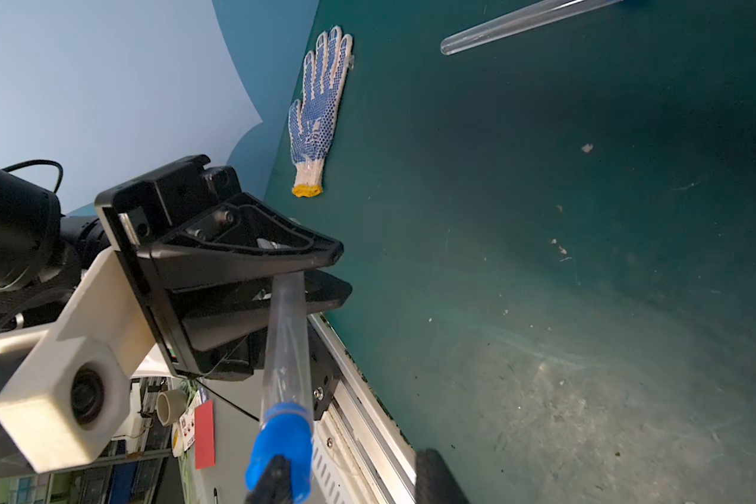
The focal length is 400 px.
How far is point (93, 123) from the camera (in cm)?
55.5
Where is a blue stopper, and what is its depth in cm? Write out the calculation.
Position in the image: (286, 432)
Edge pixels: (254, 443), (311, 459)
Size in the image = √((311 - 254)² + (459 - 443)²) = 59 px
True size ≈ 1.5 cm
Distance from the camera = focal length × true size / size in the image = 400 × 1.5 / 59 = 10.2 cm
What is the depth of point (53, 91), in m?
0.518
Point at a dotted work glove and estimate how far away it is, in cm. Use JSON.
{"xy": [314, 110], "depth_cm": 55.8}
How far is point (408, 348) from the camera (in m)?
0.362
